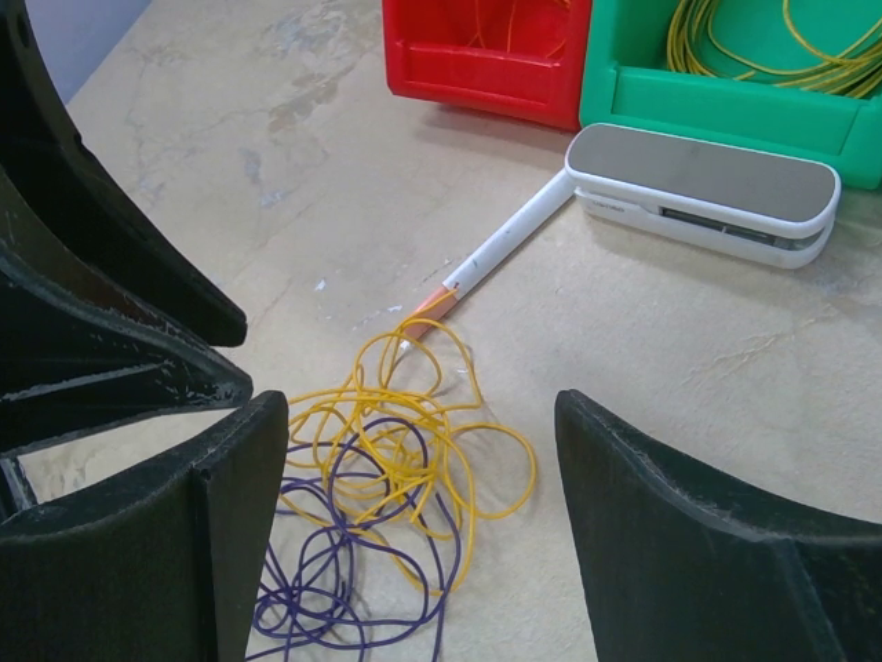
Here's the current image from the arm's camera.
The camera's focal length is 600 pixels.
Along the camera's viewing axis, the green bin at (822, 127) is 8.5 in out.
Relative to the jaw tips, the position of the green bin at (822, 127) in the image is higher.
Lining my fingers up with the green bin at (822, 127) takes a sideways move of 5.7 in to the right.
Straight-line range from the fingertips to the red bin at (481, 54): 8.5 in.
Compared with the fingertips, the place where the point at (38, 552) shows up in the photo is lower.
